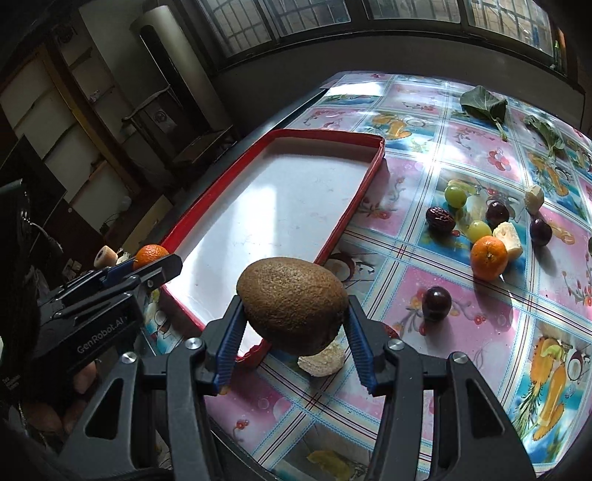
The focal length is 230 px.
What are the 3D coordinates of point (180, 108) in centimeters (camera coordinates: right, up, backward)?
(-85.2, 101.5, -133.7)

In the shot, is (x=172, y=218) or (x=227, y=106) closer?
(x=172, y=218)

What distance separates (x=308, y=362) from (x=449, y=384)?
107mm

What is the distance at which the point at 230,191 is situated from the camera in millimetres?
329

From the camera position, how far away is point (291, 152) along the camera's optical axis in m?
0.343

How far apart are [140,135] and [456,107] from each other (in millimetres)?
1831

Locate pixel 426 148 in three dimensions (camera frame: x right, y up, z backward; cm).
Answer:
(18.6, 13.4, -26.0)

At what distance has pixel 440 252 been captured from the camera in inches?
6.98

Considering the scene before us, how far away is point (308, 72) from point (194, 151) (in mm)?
915

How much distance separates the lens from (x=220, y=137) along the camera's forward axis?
1.300 m

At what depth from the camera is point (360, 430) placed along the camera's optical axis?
0.117 meters

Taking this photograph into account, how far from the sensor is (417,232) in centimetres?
19.8

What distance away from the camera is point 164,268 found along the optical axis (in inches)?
6.17

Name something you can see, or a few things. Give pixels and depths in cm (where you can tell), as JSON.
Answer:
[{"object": "patterned worktop", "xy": [481, 333]}, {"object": "red date", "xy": [440, 219], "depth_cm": 17.7}, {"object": "brown kiwi", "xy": [292, 303], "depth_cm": 9.7}]

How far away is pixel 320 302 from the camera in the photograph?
0.097 m

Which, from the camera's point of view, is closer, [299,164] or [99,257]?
[99,257]

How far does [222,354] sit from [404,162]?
288 mm

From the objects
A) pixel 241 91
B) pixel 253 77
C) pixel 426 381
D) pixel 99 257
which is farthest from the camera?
pixel 241 91
